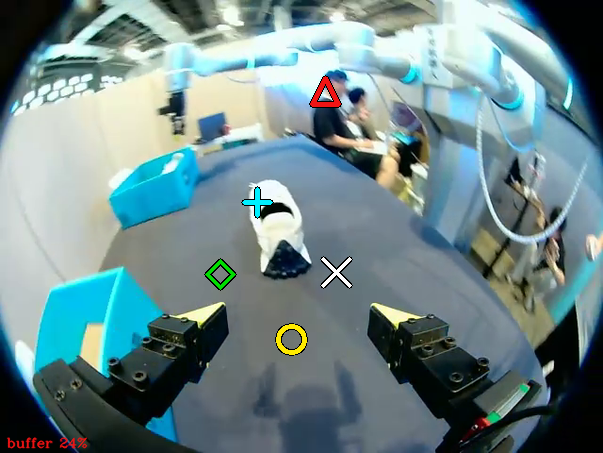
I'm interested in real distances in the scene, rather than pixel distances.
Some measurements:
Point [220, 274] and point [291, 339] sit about 20 cm from each other.
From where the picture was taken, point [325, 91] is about 138 cm away.
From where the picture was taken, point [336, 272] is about 37 cm away.
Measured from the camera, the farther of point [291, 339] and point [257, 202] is point [257, 202].
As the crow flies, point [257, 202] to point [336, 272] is 20 cm.
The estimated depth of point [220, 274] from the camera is 37 cm.
